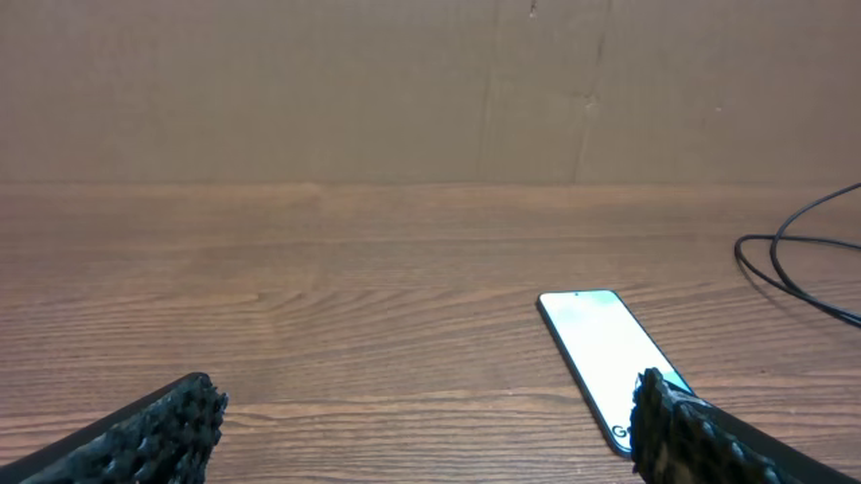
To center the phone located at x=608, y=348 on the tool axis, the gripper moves 13.8 cm to the right and 15.1 cm down.
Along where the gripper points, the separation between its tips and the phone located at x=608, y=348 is 19.7 cm.
